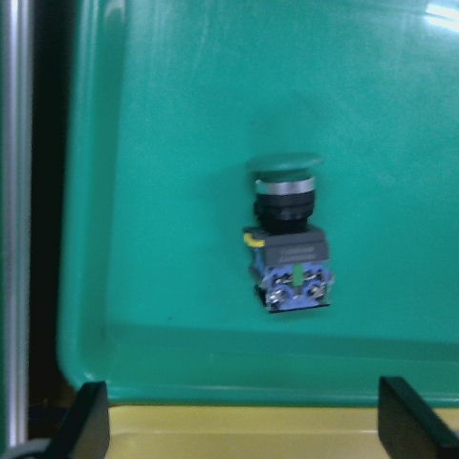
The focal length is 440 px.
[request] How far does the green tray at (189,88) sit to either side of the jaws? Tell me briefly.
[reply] 21 millimetres to the left, more or less.
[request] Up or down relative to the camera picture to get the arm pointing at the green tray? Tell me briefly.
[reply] I'd say up.
